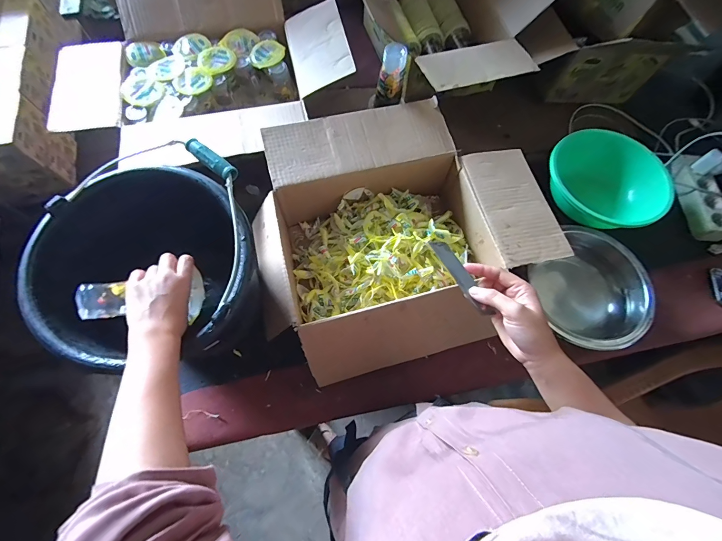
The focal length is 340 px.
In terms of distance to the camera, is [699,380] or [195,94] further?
[699,380]

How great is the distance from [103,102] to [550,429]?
2.791 feet

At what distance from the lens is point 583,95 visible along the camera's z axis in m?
0.852

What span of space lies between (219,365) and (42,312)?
25.7cm

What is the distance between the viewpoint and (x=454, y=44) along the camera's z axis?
841 millimetres

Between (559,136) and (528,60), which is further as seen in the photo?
(559,136)

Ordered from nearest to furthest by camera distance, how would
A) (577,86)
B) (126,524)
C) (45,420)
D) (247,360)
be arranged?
1. (126,524)
2. (247,360)
3. (577,86)
4. (45,420)

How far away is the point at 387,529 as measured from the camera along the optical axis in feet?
0.732

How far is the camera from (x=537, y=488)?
0.717 feet

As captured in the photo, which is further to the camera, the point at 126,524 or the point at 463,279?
the point at 463,279

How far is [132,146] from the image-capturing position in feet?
1.945

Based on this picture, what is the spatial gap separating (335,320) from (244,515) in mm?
969

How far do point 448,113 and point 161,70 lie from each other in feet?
2.114

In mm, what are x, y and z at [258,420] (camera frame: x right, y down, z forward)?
(-169, 248, 559)

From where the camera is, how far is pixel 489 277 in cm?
38.3

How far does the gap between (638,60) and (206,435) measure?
1.164 meters

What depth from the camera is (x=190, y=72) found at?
67.6 cm

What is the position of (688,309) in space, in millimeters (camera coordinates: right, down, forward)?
(654, 78, 672)

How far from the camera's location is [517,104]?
0.792 metres

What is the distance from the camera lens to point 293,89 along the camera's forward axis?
28.35 inches

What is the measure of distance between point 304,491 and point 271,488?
10.7cm

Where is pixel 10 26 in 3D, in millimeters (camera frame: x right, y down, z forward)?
(-1396, -973, 1344)

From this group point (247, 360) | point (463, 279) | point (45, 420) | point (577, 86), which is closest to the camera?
point (463, 279)
